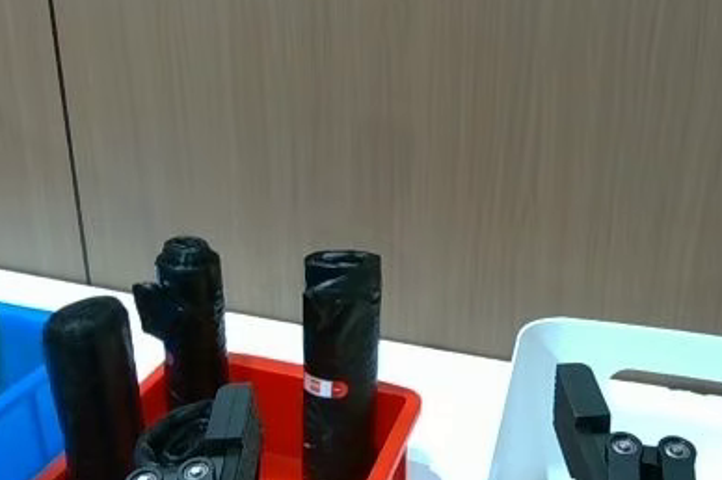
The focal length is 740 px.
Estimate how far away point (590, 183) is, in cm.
55.7
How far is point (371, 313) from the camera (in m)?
0.42
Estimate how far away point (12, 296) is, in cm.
71.7
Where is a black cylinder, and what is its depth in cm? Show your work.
Pixel: (341, 300)
Opposite edges: (304, 385), (374, 385)
Size in the image = 374 − 304 = 70 px
True size ≈ 4.2 cm
Depth = focal length × true size ÷ size in the image = 740 × 4.2 ÷ 70 = 44.4 cm
